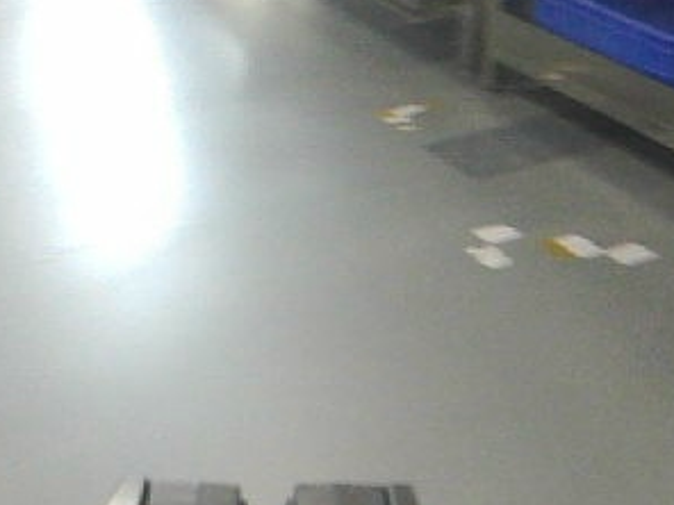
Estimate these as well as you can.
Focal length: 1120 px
Relative to the camera, is point <354, 381> nearer than point <506, 7>? (Y/N) Answer: Y
So how far is point <30, 164> from point <308, 142>, in meters? No need to be exact. Answer: 0.6 m
which is deeper point <588, 453> or point <30, 164> Answer: point <30, 164>
I'd like the distance from the camera to point <538, 335>. I need it in meters. No need to be exact. Answer: 1.7 m
In three-dimensional space, how far apart are point <354, 381> and point <538, 335>, in meters? No need to be exact. Answer: 0.3 m
